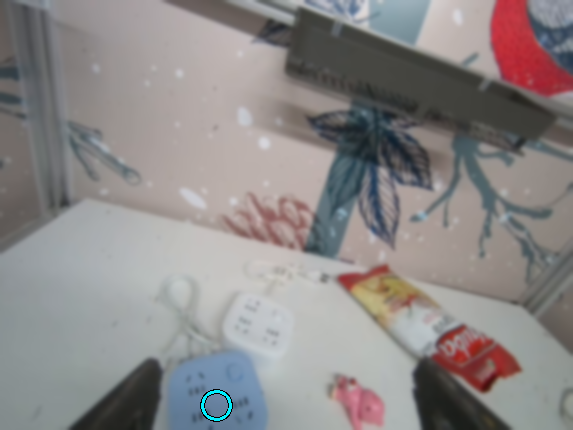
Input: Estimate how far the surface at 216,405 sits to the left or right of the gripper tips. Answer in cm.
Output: 7.1 cm left.
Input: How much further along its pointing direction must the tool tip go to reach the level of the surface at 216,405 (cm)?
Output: 10.4 cm.
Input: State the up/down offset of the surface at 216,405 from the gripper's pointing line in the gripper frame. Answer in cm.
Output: 19.8 cm down.
